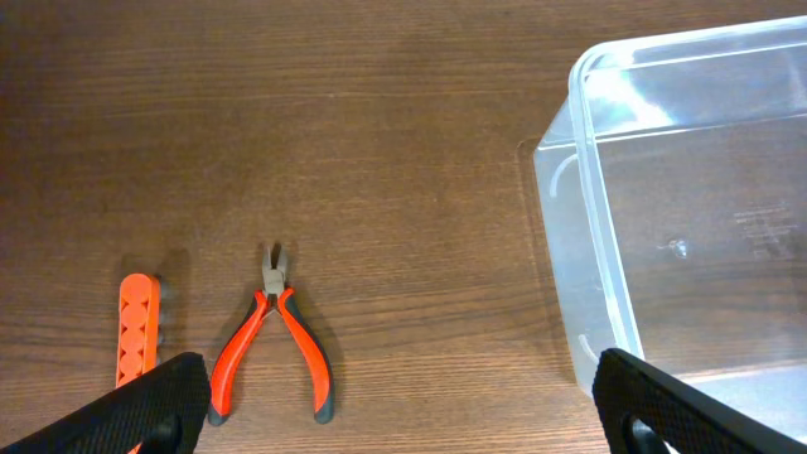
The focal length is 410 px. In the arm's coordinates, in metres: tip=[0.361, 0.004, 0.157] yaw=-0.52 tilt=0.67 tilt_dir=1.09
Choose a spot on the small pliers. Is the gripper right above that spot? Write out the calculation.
Small pliers: pixel (275, 294)
Where the gripper would land: (410, 338)
Gap right in the picture ≈ -0.085 m
Gap up in the picture ≈ 0.026 m
Picture right, in the arm's axes = (cos(yaw), sin(yaw)) = (cos(-0.52), sin(-0.52)) = (0.868, -0.497)
Picture up, in the arm's axes = (-sin(yaw), cos(yaw)) = (0.497, 0.868)
Move = gap right × picture right + gap up × picture up = -0.085 × (0.868, -0.497) + 0.026 × (0.497, 0.868) = (-0.061, 0.065) m
New position = tip + move = (0.361, 0.004) + (-0.061, 0.065) = (0.300, 0.069) m
Length of the move = √((-0.061)² + 0.065²) = 0.089 m
Lined up (within 0.02 m)? 0.089 ≥ 0.02, so no
